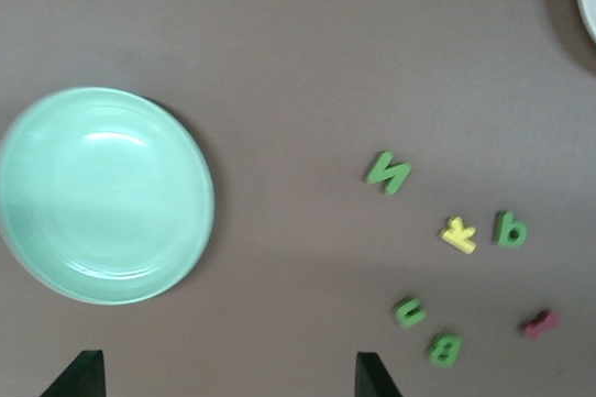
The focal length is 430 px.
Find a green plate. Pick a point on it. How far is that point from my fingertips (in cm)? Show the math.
Where the fingertips would meet: pixel (229, 375), depth: about 16.4 cm
Green plate: pixel (102, 193), depth: about 40.3 cm
Ahead = object depth - fingertip depth = 40.3 - 16.4 = 23.9 cm
Right of the fingertips: about -13.5 cm
Down from the fingertips: about -8.3 cm
Total distance = sqrt(ahead^2 + right^2 + down^2) = sqrt(23.9^2 + (-13.5)^2 + (-8.3)^2) = 28.7 cm
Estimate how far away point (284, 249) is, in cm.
41.4
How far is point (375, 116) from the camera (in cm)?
38.4
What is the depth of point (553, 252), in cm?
40.5
